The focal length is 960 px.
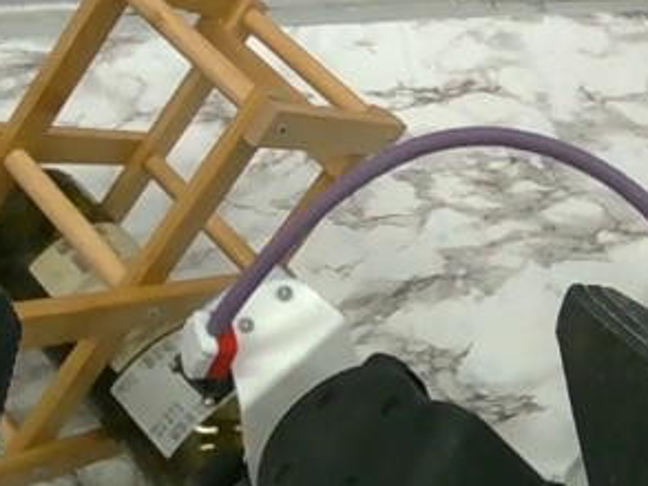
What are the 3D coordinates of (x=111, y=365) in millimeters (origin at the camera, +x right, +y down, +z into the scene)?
(-99, 57, 453)

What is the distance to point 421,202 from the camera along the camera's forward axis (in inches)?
26.10

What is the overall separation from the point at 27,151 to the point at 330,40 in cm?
32.4

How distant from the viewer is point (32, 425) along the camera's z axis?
45.2cm

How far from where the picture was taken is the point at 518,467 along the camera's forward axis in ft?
0.913

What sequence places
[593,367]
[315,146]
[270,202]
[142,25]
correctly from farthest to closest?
[142,25] > [270,202] > [315,146] > [593,367]

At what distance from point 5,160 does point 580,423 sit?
0.385 meters

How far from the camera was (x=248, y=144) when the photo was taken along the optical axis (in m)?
0.396

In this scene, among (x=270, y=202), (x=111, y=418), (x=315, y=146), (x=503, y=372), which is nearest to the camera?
(x=315, y=146)

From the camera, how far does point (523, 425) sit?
1.914 feet

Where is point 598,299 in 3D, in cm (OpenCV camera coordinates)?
(3.9, 0.8, 13.6)

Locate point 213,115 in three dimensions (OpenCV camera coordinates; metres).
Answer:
(-0.080, -0.093, 0.692)

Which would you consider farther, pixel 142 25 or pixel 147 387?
pixel 142 25

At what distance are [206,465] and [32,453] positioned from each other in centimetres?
11.7

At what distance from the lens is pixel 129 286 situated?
424mm

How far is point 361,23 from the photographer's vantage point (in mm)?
749

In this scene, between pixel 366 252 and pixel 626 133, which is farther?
pixel 626 133

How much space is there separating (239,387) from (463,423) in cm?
10.4

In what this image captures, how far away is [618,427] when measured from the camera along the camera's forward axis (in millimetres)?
125

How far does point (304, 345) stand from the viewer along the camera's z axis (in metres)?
0.351

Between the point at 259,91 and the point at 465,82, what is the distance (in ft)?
1.179

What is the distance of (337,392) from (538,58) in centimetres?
50.3
